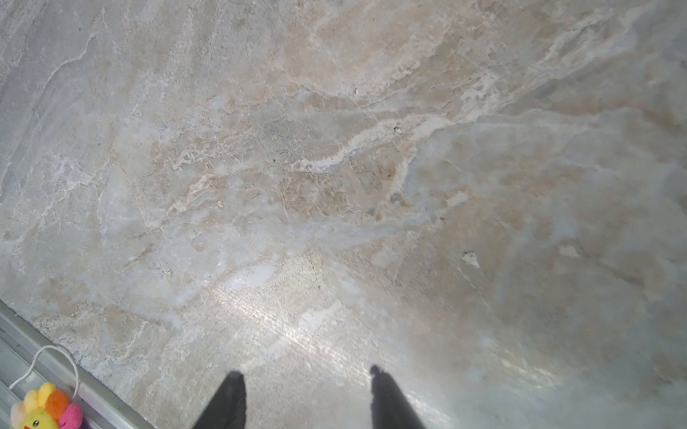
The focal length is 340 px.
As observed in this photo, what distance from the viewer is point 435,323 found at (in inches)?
7.36

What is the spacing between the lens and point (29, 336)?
258mm

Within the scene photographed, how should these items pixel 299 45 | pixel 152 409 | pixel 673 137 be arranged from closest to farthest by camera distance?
pixel 673 137 < pixel 299 45 < pixel 152 409

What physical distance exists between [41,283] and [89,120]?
132 mm

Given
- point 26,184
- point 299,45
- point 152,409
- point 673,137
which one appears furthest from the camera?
point 26,184

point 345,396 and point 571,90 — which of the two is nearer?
point 571,90

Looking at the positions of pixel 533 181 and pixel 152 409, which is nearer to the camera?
pixel 533 181

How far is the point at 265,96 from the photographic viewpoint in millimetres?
212

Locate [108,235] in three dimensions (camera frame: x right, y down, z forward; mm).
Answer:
(-180, 15, 241)

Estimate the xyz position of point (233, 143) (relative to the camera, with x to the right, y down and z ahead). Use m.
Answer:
(-0.075, -0.044, 0.217)

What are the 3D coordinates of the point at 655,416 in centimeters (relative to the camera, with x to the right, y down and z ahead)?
(13.4, 8.1, 16.7)

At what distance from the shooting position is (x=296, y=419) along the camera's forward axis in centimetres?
20.4

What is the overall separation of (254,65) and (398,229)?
13.5 cm

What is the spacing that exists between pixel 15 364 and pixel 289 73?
0.32m

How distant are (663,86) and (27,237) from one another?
0.43 m

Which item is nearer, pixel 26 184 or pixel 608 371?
pixel 608 371

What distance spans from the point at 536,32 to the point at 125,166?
10.73 inches

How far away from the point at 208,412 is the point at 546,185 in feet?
0.57

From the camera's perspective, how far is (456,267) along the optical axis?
0.18 meters

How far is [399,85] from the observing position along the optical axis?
19.3cm

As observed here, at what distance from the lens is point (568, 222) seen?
0.571 feet

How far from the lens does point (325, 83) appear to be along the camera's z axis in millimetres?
203

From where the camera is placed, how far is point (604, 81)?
0.17 m
